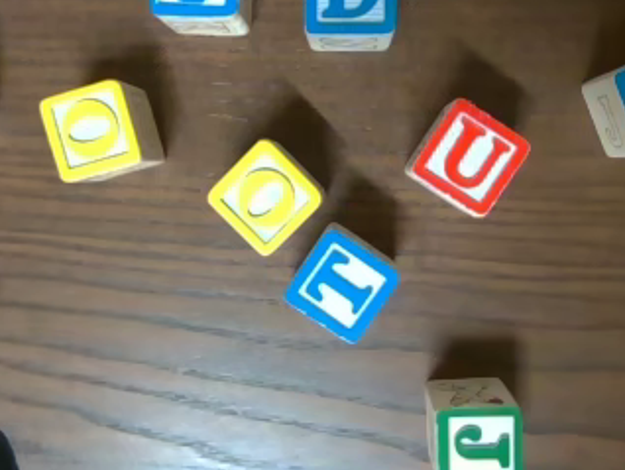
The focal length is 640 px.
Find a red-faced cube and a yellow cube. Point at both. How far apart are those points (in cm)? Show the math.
Red-faced cube: at (468, 160), depth ≈ 21.3 cm
Yellow cube: at (268, 195), depth ≈ 21.7 cm
Gap across the image ≈ 6.8 cm
Depth gap = 21.7 - 21.3 = 0.4 cm
Distance = √(gap across the image² + depth gap²) = √(6.8² + 0.4²) = 6.8 cm
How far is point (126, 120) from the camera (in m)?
0.217
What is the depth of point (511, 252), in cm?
24.6
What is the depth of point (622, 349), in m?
0.248
